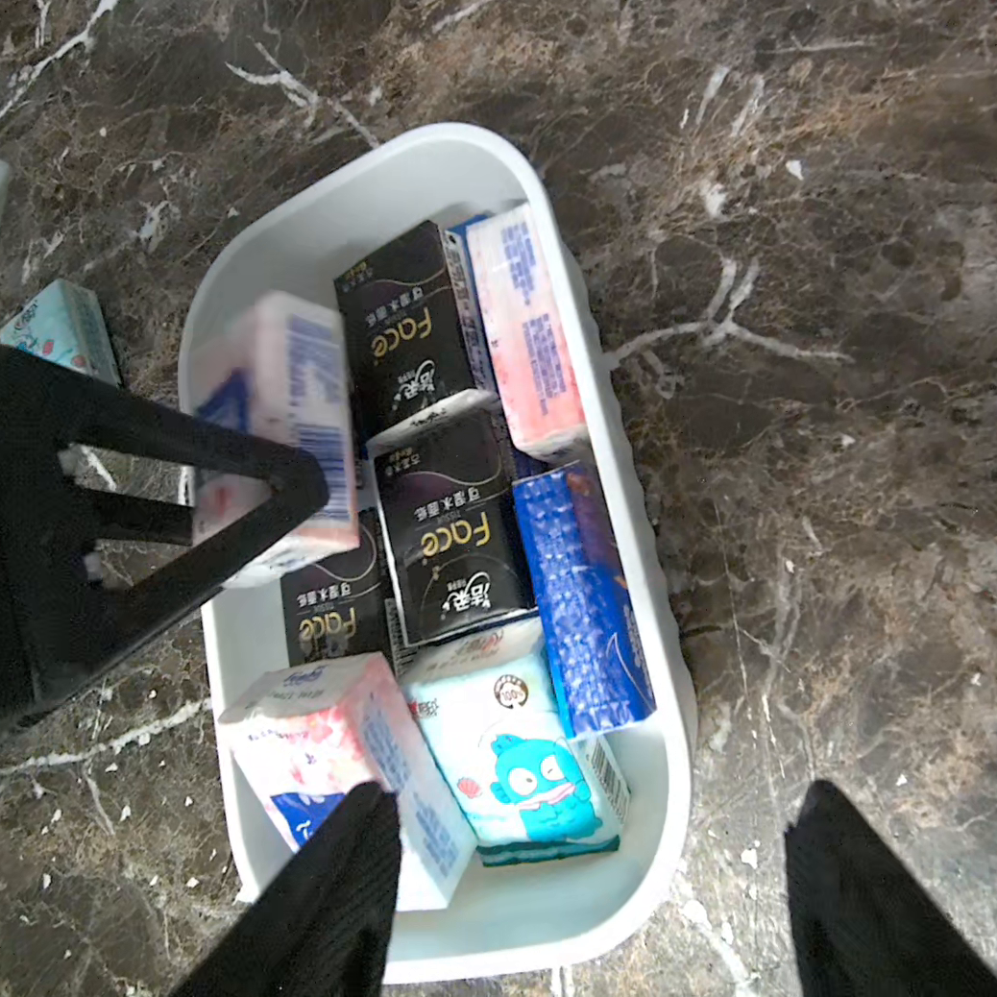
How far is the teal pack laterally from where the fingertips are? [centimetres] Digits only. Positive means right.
-1.5
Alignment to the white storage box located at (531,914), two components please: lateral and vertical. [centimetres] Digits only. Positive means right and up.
(-1.6, -11.5)
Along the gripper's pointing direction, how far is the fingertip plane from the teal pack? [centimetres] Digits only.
7.5
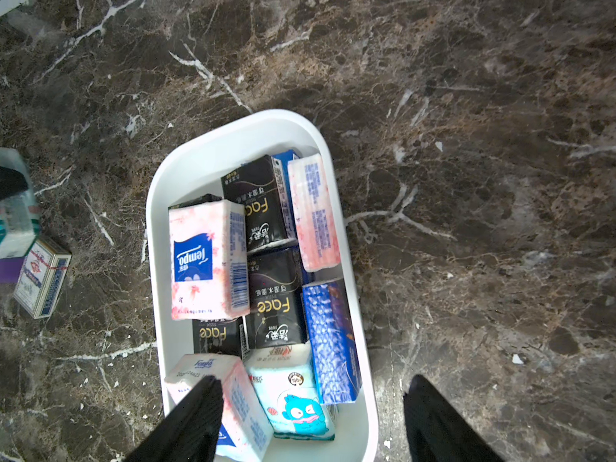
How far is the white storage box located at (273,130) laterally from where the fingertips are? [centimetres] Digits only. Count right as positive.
-2.9
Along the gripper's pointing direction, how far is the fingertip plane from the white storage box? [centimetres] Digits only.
14.7
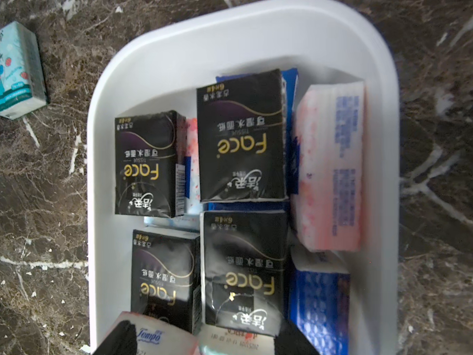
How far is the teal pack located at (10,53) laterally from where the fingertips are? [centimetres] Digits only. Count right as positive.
-19.1
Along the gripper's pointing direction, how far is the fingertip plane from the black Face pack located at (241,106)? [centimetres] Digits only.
6.8
